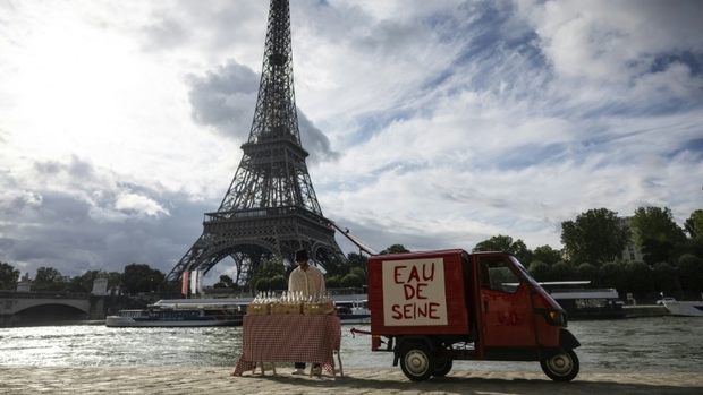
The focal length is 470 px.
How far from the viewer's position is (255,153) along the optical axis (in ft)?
251

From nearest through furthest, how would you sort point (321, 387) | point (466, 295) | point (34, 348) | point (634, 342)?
point (321, 387)
point (466, 295)
point (634, 342)
point (34, 348)

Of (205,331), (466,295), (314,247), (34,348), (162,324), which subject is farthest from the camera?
(314,247)

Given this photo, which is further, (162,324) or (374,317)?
(162,324)

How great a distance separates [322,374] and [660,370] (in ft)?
31.1

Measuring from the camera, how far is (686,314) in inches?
1908

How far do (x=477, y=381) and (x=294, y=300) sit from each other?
11.6 feet

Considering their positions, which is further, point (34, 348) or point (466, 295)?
point (34, 348)

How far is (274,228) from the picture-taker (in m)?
66.9

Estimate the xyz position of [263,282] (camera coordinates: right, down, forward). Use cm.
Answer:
(-1183, 1145, 6338)

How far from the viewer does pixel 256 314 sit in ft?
28.8

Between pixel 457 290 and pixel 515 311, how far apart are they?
3.32 ft

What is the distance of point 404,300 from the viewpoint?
27.8 ft

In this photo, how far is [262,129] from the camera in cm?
7906

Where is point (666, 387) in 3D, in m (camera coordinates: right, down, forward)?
(4.41, 2.67, 6.59)

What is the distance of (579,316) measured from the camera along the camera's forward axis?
52.7m

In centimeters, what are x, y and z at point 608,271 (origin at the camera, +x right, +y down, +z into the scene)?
(3486, 1000, 6388)

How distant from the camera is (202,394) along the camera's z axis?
607 cm

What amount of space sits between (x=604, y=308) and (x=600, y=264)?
27.1m

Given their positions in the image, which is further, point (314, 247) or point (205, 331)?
point (314, 247)

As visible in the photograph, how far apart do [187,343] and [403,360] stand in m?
23.9

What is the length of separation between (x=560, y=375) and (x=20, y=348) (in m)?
30.3

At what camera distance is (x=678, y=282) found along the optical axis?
216 feet
